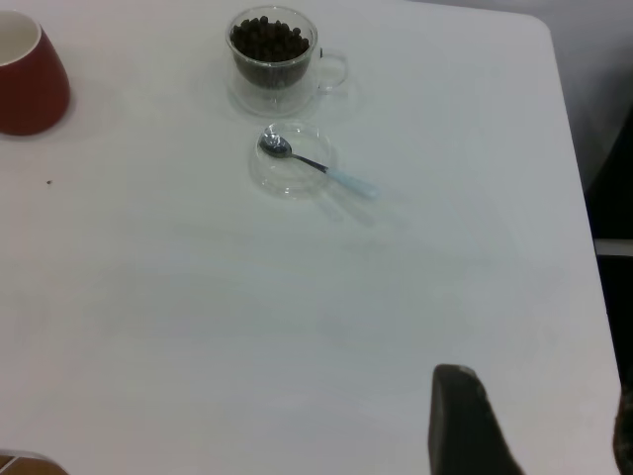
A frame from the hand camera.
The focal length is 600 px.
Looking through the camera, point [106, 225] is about 53.6 cm away.
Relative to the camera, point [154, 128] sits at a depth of 59.8 cm.
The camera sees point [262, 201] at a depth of 56.2 cm.
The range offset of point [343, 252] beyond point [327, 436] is 8.6 cm.
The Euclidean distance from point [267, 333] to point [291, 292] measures 4.3 cm.
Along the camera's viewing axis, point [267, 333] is 49.3 cm out.
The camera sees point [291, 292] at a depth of 51.4 cm.
